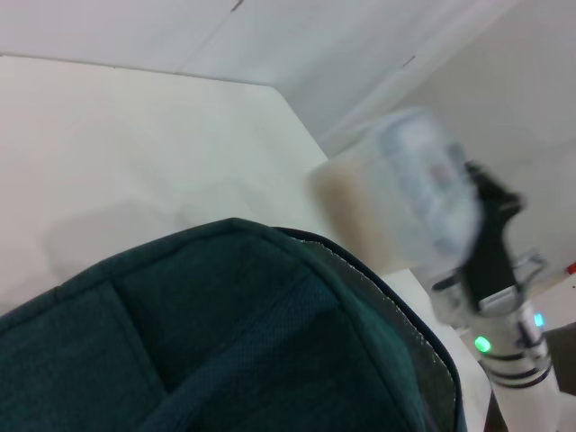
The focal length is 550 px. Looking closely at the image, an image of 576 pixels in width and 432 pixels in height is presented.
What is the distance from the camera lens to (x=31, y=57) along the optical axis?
476 millimetres

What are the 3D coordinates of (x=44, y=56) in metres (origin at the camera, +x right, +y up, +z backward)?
(-0.208, 0.142, -0.484)

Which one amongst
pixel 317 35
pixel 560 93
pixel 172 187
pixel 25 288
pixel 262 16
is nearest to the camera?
pixel 25 288

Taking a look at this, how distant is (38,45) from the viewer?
0.47 m

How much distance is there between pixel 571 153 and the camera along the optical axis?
140.2 cm

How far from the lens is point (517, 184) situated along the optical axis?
58.01 inches

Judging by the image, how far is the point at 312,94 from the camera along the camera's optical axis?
1.02 meters

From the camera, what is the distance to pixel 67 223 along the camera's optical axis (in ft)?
1.32

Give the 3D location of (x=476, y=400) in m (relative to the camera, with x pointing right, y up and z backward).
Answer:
(0.273, -0.257, -0.778)

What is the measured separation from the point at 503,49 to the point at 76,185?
4.133 ft

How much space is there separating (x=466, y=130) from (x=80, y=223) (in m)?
1.27

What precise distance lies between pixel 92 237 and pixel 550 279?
1541 millimetres

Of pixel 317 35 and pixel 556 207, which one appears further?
pixel 556 207

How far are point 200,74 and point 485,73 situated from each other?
0.98 metres

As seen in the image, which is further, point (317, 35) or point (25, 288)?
point (317, 35)

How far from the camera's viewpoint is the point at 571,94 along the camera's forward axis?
1.36 m

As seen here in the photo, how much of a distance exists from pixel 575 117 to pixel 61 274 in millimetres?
1362

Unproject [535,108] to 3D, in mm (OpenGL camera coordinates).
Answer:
(639, 279, -1401)

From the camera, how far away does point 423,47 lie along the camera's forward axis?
1.17m

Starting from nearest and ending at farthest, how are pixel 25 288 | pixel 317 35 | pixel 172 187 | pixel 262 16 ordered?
1. pixel 25 288
2. pixel 172 187
3. pixel 262 16
4. pixel 317 35

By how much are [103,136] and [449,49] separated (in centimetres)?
107.0

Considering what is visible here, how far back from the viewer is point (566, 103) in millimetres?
1371

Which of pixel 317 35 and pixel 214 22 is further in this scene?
pixel 317 35
